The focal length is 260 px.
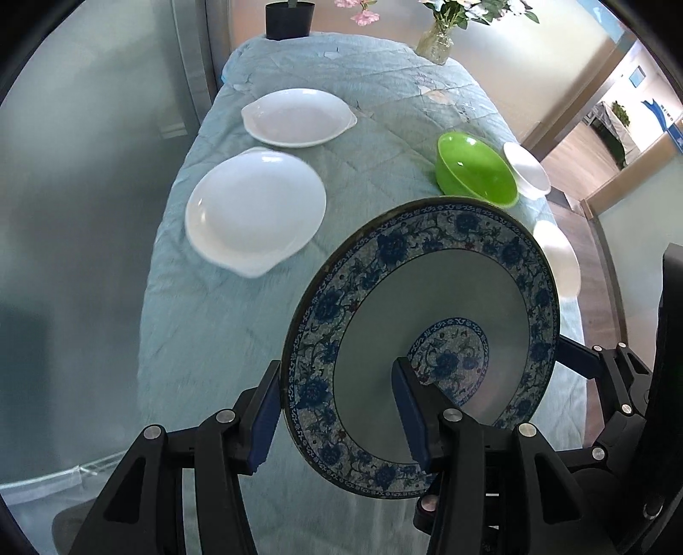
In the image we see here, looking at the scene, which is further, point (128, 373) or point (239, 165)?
point (128, 373)

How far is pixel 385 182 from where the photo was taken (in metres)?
0.292

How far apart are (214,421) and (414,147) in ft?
1.252

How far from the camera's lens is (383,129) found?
32.0 cm

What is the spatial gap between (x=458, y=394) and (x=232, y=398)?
18.2 centimetres

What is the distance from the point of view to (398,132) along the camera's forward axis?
1.061 ft

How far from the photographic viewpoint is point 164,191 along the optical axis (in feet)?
2.373

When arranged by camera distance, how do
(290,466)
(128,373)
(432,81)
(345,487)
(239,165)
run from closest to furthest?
(345,487) → (290,466) → (239,165) → (432,81) → (128,373)

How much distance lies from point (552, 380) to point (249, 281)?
0.392 meters

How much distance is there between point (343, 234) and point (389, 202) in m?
0.072

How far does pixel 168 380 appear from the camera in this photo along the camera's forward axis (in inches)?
7.78

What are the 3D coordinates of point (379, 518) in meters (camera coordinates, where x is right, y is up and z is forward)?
(0.038, -0.221, 0.190)

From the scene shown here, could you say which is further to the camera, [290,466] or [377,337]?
[290,466]

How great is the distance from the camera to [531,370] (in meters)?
0.143

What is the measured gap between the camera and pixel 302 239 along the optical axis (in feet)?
0.836

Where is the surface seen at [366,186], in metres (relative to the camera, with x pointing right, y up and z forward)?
(0.029, 0.127, 0.285)

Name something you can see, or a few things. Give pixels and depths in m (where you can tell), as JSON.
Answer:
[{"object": "white bowl", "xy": [527, 169], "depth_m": 0.313}, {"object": "black pot", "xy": [288, 18]}, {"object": "blue-and-white floral plate", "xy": [431, 333], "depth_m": 0.132}, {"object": "green bowl", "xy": [476, 169], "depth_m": 0.297}, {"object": "light teal quilted cloth", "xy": [384, 106], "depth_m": 0.338}, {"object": "grey glass wall", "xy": [86, 170]}]

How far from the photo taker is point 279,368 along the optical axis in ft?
0.363
